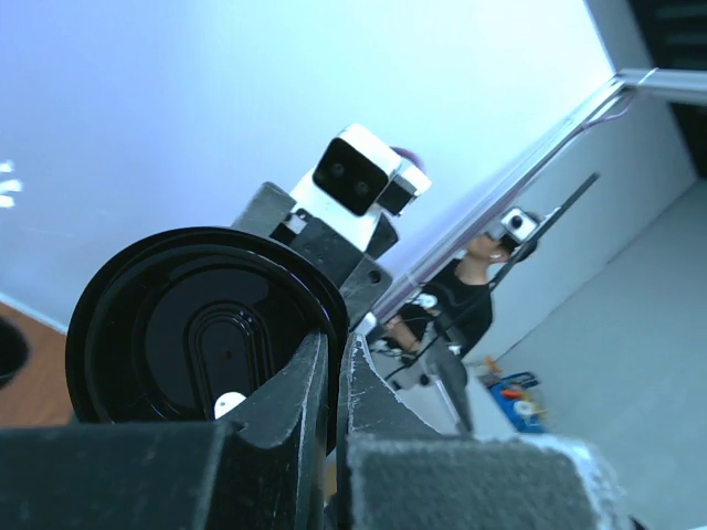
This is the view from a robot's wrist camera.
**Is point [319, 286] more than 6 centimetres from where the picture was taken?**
Yep

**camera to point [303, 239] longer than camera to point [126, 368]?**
Yep

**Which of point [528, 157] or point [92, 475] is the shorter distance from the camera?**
Point [92, 475]

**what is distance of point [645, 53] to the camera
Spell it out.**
Two hundred sixty-eight centimetres

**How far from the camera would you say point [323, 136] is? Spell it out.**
Sixty-six centimetres

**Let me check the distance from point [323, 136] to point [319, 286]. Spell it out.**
Fifty-six centimetres

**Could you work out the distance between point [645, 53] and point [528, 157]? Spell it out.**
Two hundred seventy-one centimetres

